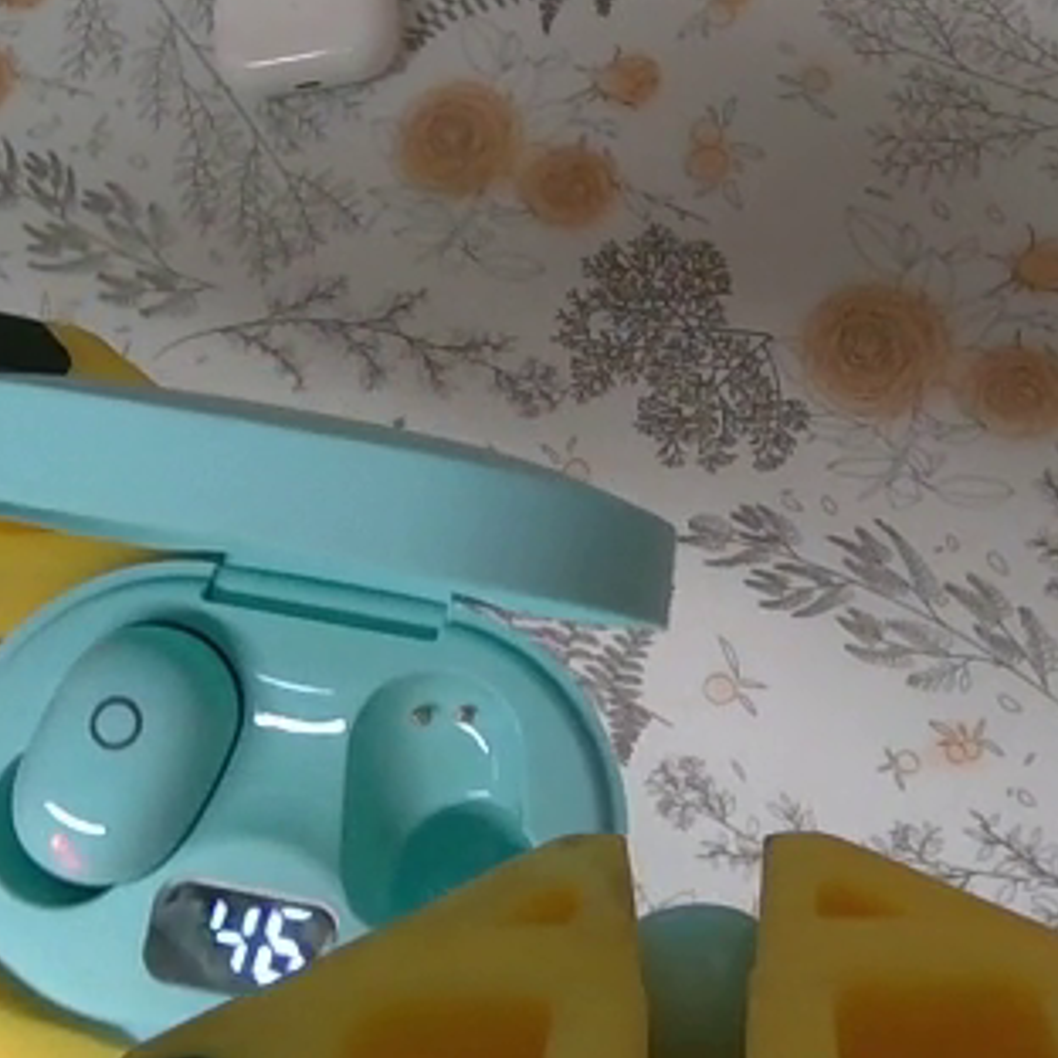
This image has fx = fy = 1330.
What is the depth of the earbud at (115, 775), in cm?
10.2
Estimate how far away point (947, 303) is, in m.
0.379
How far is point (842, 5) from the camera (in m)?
0.412
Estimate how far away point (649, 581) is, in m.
0.095
